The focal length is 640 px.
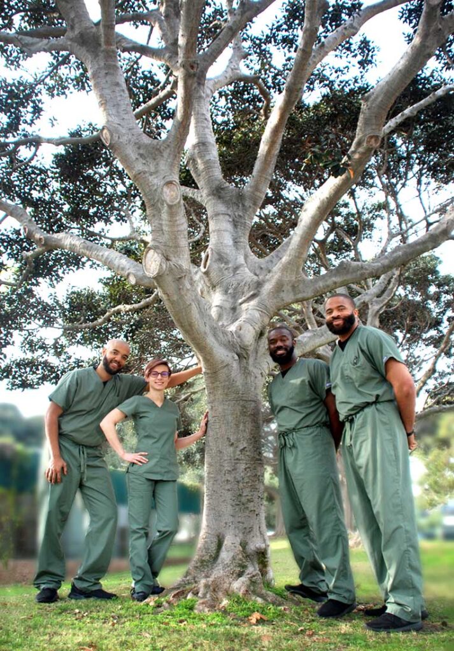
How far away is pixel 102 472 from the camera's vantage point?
19.1 ft

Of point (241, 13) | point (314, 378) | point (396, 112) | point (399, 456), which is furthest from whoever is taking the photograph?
point (396, 112)

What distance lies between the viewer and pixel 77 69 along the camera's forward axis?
36.1 feet

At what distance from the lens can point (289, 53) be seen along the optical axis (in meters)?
10.6

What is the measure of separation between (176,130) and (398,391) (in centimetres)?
277

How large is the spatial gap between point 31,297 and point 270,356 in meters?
8.06

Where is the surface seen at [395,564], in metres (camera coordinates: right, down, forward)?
(1.12, 1.59, 4.24)

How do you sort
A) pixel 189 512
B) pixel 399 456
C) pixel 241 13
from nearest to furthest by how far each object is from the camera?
1. pixel 399 456
2. pixel 241 13
3. pixel 189 512

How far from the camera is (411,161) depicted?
498 inches

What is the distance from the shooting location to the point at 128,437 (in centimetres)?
1450

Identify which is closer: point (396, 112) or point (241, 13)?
point (241, 13)

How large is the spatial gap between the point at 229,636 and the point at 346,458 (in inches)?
59.9

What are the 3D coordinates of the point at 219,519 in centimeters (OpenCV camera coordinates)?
(-7, 169, 555)

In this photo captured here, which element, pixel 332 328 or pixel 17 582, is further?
pixel 17 582

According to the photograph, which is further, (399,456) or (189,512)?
(189,512)

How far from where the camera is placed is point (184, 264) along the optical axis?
4.96 meters

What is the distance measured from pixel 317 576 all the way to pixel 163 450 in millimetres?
1694

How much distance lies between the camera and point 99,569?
5.56 meters

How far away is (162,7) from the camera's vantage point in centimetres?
880

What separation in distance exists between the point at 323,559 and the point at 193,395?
35.2 feet

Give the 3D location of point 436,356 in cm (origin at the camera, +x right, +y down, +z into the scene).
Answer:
(450, 66, 1373)

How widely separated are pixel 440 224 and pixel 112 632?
4735 mm

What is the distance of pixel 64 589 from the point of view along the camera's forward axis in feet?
20.5
